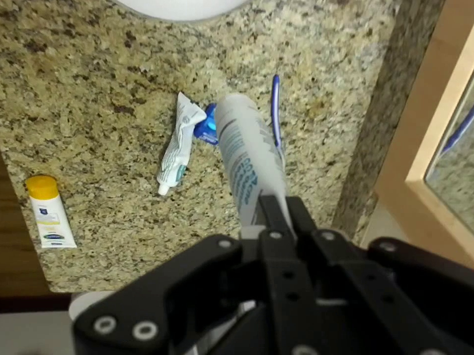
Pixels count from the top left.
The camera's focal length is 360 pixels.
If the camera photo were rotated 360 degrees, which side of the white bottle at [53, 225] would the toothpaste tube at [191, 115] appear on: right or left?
Right.
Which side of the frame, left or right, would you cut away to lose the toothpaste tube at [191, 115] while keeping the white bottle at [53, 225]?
Right.
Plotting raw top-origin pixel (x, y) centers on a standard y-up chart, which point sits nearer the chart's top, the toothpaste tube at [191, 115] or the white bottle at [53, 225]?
The white bottle.
